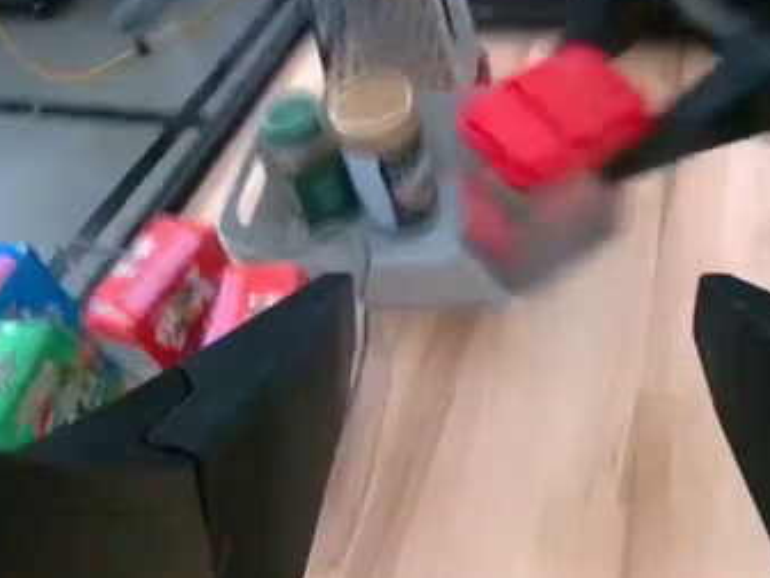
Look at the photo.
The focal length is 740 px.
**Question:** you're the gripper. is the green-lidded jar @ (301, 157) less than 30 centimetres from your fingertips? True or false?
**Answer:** False

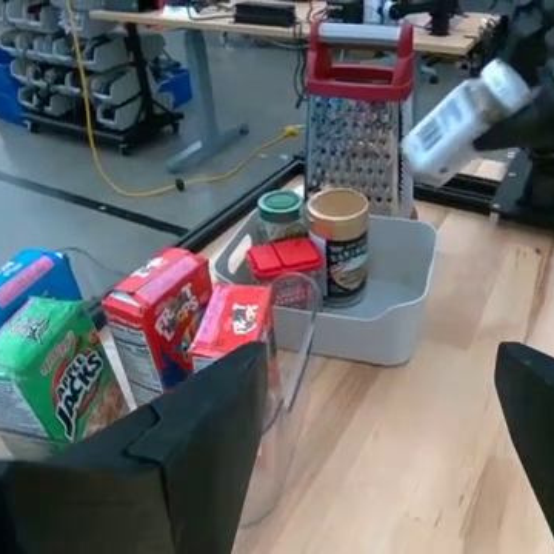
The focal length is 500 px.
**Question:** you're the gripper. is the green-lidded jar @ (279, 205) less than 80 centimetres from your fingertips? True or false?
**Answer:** True

